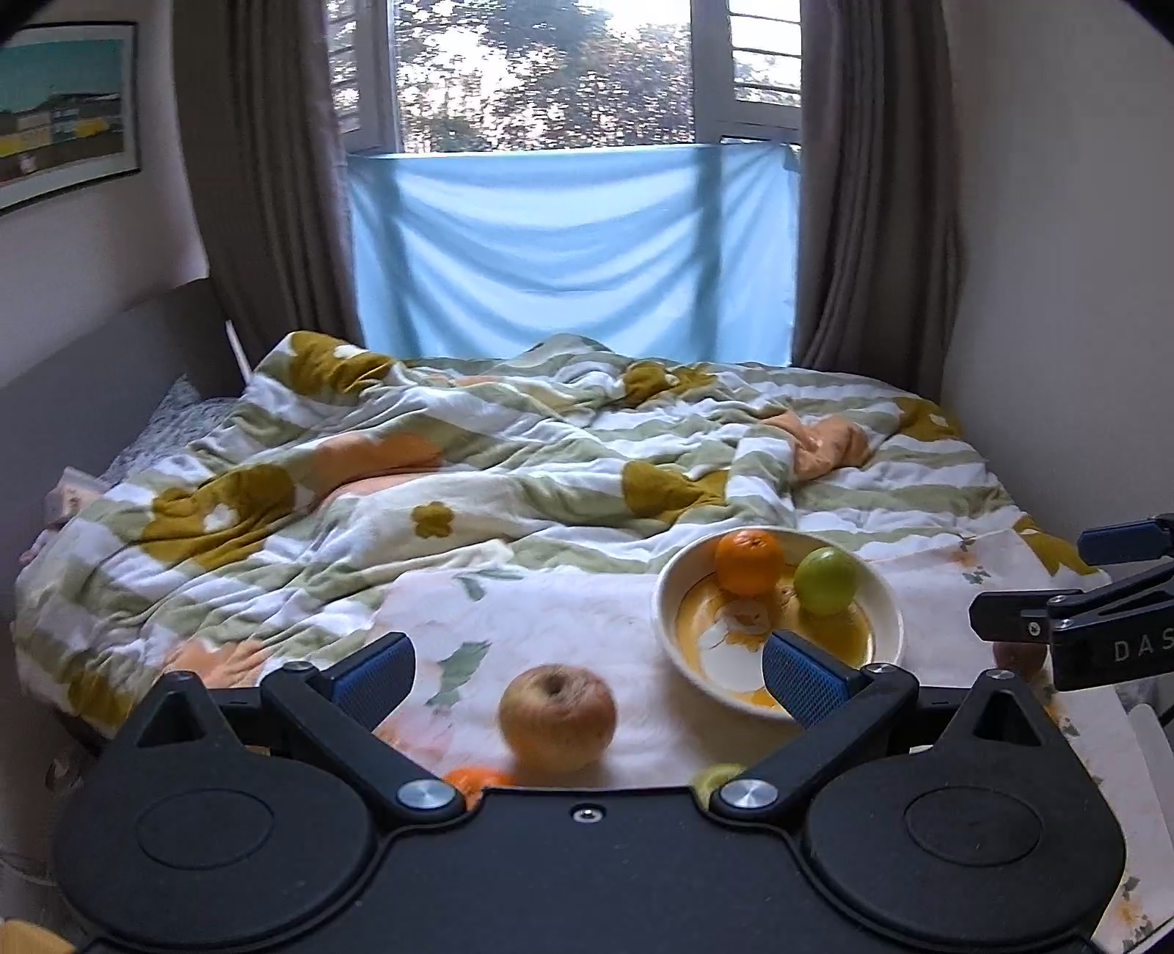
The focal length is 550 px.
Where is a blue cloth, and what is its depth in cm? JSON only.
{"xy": [646, 249], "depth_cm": 142.2}
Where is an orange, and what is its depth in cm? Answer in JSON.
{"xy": [748, 561], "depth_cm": 41.5}
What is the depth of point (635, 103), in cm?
119.5
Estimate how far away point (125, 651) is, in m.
0.606
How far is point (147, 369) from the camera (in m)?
1.011
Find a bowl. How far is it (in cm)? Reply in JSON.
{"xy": [727, 671], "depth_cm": 37.6}
